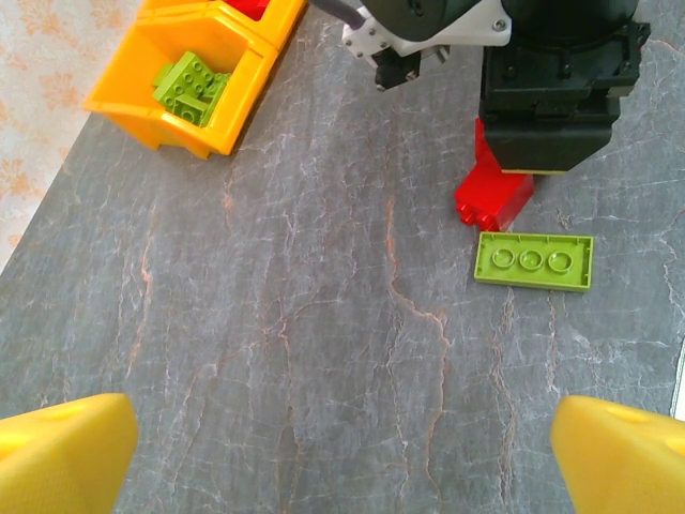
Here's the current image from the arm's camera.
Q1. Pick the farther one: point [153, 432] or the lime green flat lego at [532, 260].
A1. point [153, 432]

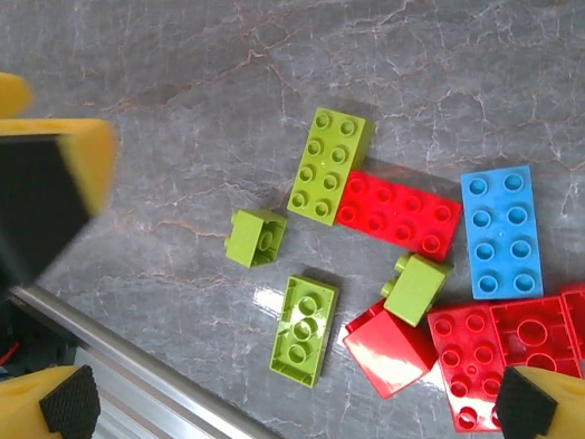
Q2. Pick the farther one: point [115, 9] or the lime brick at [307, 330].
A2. point [115, 9]

